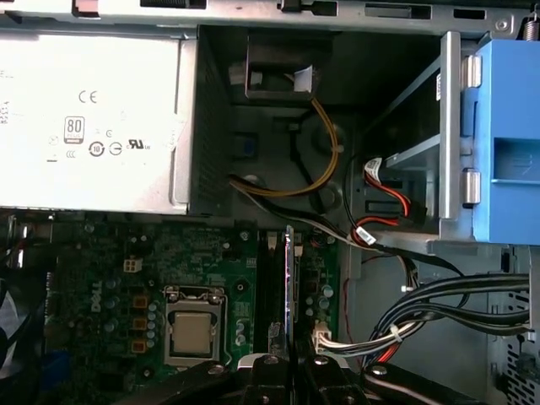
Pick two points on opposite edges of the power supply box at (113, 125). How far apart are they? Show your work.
Actual size ≈ 7.5 cm
Opposite edges: (111, 211), (117, 36)
Apparent size = √((117 - 111)² + (211 - 36)²) = 175 px
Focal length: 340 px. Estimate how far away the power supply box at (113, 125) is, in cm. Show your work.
Depth = focal length × actual size / apparent size = 340 × 7.5 / 175 = 14.6 cm
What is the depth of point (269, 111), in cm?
29.7
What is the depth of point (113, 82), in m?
0.142
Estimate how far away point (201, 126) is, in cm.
15.8
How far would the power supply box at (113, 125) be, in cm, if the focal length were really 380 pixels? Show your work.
Depth = focal length × actual size / apparent size = 380 × 7.5 / 175 = 16.3 cm
